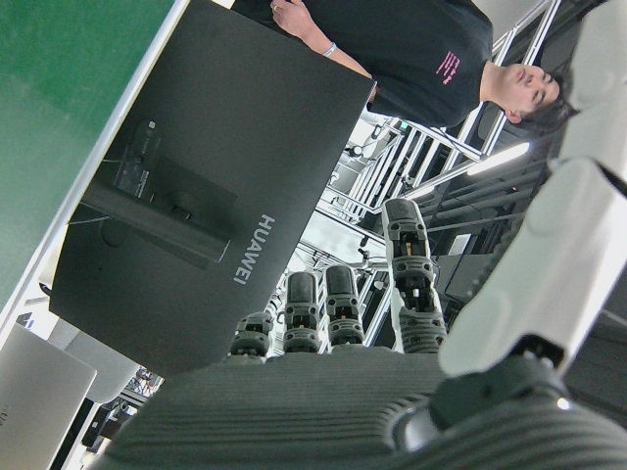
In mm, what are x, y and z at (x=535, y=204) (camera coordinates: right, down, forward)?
(38, -6, 79)

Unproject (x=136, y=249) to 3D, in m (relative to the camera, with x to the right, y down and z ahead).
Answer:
(-0.258, 0.016, 0.659)

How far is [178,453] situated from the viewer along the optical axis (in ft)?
0.248

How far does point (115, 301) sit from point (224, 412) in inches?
26.47

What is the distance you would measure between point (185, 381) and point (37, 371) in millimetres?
861

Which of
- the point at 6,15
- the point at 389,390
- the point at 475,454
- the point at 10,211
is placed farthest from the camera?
the point at 10,211

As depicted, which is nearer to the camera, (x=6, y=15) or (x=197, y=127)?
(x=6, y=15)

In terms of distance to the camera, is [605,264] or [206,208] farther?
[206,208]

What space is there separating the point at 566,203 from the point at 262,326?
154 millimetres

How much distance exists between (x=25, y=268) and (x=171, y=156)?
406 millimetres

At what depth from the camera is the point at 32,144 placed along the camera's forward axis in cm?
19.8

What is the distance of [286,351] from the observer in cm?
21.1

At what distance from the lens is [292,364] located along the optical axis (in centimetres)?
9.4

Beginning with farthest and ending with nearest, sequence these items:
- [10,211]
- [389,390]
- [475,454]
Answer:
[10,211] > [389,390] > [475,454]

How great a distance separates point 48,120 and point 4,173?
0.098 feet

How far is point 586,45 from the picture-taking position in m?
0.084

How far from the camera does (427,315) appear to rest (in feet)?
0.599

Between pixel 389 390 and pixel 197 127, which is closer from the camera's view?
pixel 389 390

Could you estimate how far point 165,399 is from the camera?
3.37 inches

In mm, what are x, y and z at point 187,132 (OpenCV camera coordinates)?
(-171, -142, 611)

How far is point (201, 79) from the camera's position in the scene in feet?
1.952

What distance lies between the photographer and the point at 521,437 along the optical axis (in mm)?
61

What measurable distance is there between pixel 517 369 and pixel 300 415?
36 millimetres
